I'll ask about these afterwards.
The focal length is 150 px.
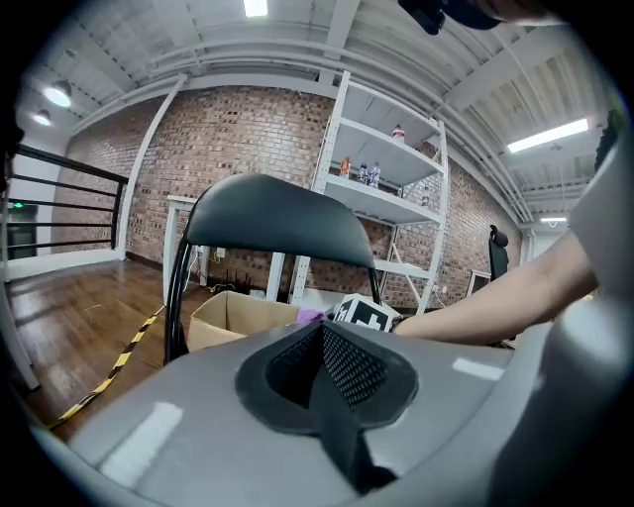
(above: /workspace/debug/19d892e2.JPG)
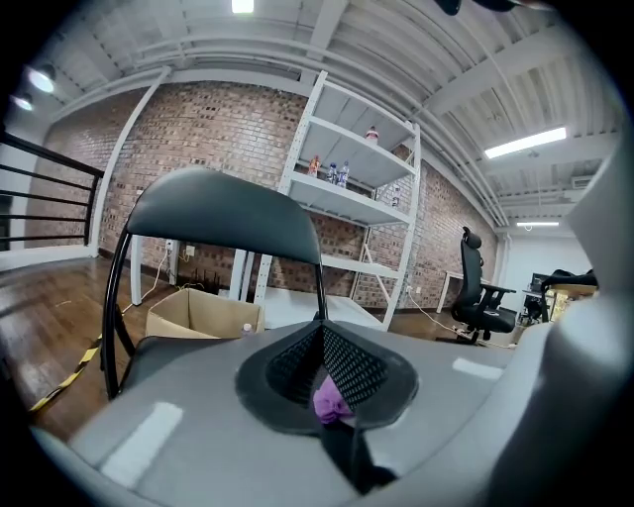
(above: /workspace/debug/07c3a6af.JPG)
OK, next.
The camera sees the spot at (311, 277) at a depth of 149 centimeters.
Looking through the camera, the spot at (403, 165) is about 98 centimeters away.
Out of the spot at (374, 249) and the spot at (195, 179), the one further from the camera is the spot at (374, 249).
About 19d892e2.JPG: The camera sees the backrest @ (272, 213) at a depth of 30 centimeters.
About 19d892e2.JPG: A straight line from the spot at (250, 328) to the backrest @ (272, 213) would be 73 centimeters long.
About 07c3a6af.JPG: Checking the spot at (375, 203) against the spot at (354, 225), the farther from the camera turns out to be the spot at (354, 225).
